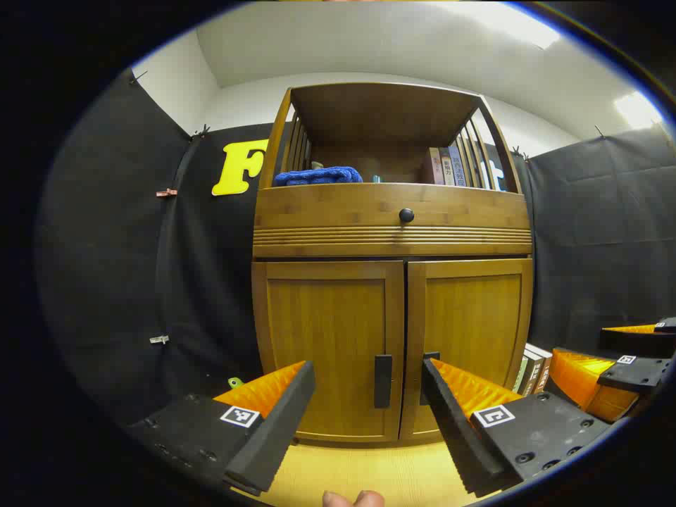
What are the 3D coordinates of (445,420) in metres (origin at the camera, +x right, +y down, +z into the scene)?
(0.048, 0.092, 0.071)

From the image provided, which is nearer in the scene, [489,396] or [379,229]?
[489,396]

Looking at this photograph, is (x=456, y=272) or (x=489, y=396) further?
(x=456, y=272)

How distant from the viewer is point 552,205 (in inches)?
31.84

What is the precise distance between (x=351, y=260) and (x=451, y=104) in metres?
0.67

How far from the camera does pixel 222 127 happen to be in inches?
37.99

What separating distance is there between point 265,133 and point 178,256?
30.68 inches

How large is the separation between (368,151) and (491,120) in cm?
52.4

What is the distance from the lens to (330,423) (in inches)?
15.01

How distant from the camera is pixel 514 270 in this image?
0.35 m

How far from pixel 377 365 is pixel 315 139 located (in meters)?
0.92

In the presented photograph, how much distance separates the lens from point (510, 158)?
386mm

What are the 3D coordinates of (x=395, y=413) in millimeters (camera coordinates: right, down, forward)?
(110, 402, 365)

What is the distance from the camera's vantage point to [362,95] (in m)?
0.54

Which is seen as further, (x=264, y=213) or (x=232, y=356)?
(x=232, y=356)

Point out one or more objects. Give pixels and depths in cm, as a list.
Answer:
- upright shoe cabinet (391,282): 38.6 cm

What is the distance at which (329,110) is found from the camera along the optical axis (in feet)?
2.05

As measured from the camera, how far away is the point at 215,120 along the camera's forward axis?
97.7 centimetres
